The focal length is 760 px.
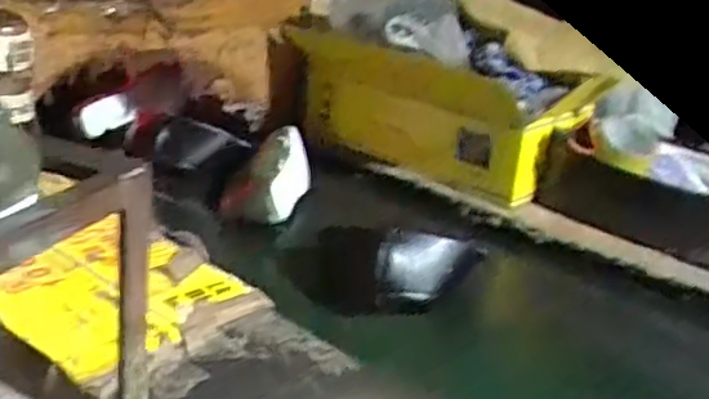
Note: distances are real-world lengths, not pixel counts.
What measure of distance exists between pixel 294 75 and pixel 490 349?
0.572m

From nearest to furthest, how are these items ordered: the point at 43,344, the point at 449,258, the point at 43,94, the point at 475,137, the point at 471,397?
the point at 43,344 < the point at 449,258 < the point at 43,94 < the point at 475,137 < the point at 471,397

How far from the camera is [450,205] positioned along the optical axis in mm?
1113

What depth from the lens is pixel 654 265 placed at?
1.072 m

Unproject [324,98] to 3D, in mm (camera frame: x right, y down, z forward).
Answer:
(-53, -177, 1320)

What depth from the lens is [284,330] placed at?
0.756 meters

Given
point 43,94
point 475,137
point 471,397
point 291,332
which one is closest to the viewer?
point 291,332

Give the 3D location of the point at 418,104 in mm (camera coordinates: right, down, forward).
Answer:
(99, -147, 1177)

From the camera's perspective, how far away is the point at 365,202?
1281 mm

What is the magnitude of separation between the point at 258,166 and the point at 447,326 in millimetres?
384

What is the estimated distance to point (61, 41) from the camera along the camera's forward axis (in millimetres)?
1003

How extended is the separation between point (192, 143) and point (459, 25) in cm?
42.7

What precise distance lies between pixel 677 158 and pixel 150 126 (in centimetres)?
76.0

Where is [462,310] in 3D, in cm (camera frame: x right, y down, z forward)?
(16.5, 17.1, 115.9)

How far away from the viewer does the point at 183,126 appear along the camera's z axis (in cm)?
112.7

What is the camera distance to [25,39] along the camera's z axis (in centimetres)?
86.3

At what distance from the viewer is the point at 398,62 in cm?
117.7

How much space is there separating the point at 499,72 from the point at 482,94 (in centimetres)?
4.0

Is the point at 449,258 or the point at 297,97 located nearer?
the point at 449,258

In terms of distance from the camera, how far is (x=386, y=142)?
1.245 meters

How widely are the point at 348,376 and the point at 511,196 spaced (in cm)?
51.1

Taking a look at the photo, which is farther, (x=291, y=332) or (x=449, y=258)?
(x=449, y=258)
